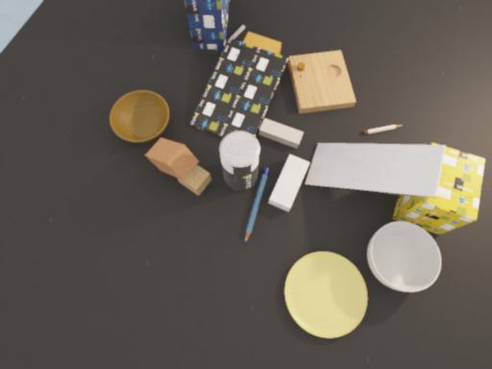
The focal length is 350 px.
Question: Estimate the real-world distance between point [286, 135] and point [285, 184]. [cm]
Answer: 10.7

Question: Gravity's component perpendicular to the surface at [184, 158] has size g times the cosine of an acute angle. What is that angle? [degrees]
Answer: 54

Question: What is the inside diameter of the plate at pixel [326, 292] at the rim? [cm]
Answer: 13.8

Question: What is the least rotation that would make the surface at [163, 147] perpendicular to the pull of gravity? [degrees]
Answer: 36

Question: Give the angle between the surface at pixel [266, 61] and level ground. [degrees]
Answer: 10

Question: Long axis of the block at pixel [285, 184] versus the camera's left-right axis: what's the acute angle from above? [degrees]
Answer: 66

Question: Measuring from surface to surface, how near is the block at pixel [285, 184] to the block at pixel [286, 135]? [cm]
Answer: 2.9

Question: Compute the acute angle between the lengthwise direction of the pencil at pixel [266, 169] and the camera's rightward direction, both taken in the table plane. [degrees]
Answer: 74

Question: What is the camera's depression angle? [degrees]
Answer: 70

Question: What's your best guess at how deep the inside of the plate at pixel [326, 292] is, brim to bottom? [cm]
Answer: 0.8

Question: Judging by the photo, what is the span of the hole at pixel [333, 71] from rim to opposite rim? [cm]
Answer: 3.4

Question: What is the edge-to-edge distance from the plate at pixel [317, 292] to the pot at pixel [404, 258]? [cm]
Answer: 2.0

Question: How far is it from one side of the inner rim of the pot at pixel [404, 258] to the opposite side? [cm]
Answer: 11.2

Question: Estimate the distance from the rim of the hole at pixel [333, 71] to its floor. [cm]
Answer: 0.6

